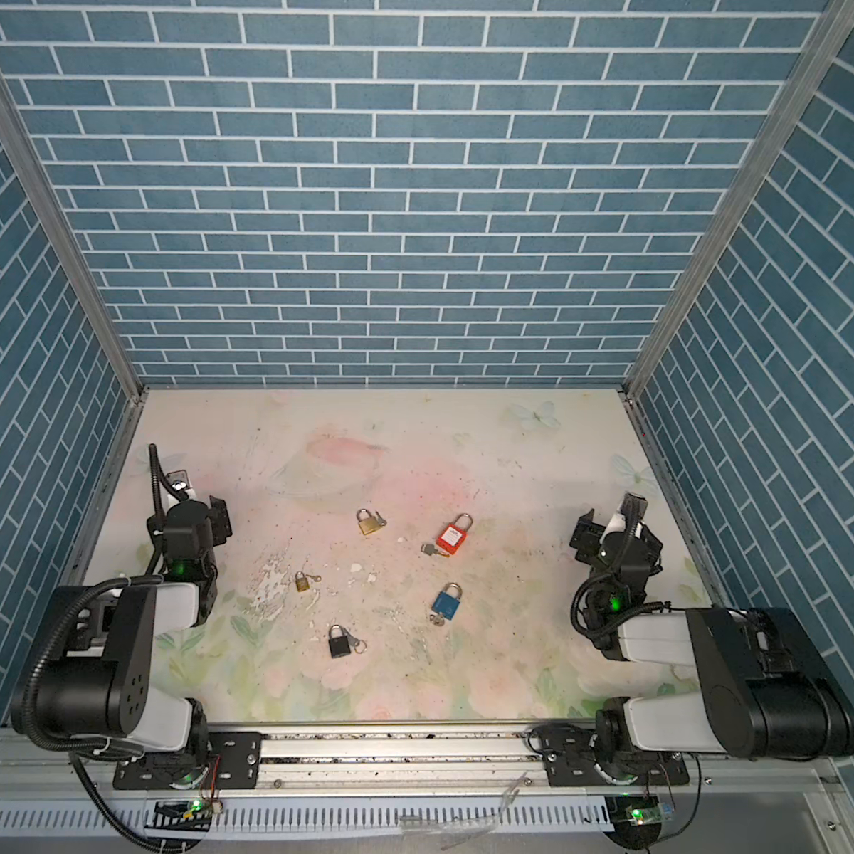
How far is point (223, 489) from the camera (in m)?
1.065
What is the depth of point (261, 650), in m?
0.855
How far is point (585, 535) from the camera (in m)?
0.837
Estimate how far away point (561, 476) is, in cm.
109.1
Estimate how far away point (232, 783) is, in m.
0.732
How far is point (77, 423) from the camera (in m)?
1.042
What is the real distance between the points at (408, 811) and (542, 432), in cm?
76.6
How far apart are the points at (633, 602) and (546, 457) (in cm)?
44.2
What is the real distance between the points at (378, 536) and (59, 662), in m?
0.611
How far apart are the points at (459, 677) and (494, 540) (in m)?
0.260
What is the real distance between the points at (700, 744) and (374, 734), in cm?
44.0
